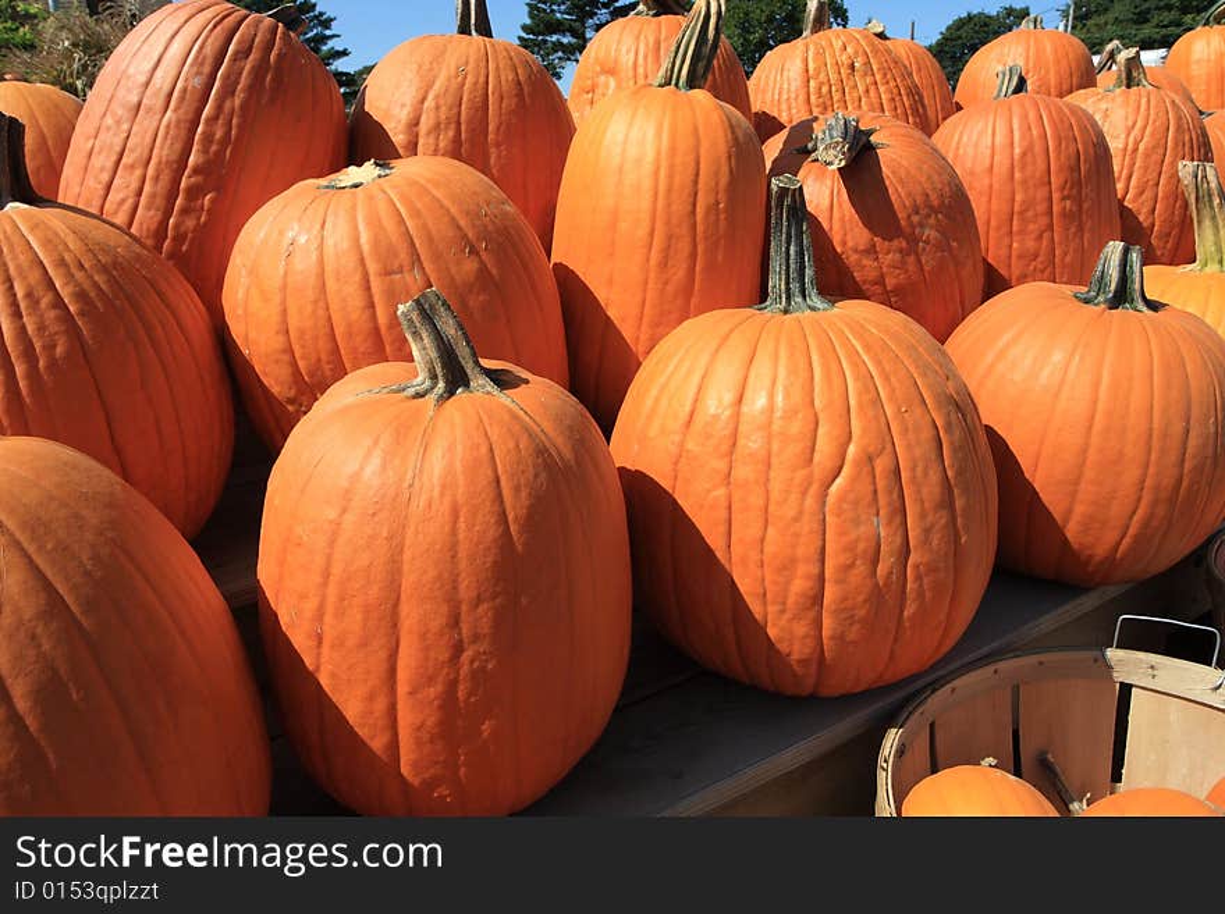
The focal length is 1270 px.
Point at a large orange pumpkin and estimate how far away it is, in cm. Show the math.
Location: (443, 582)
Opposite edges: (443, 302), (443, 811)
Size in the image = 811 - 302 = 509 px
Physical size ≈ 36.4 cm
Distance = focal length × physical size / size in the image = 1270 × 36.4 / 509 = 90.8 cm
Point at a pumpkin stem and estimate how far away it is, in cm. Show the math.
Location: (791, 252)
Opposite edges: (784, 174), (796, 313)
Size in the image = √((796 - 784)² + (313 - 174)²) = 140 px
Physical size ≈ 12.4 cm
Distance = focal length × physical size / size in the image = 1270 × 12.4 / 140 = 112.5 cm
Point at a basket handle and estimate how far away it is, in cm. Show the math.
Location: (1174, 623)
Opposite edges: (1117, 621), (1220, 640)
Size in the image = √((1220 - 1117)² + (640 - 621)²) = 105 px
Physical size ≈ 9.7 cm
Distance = focal length × physical size / size in the image = 1270 × 9.7 / 105 = 117.3 cm
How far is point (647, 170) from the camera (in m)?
1.22
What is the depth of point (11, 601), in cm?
76.3
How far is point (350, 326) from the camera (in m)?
1.09
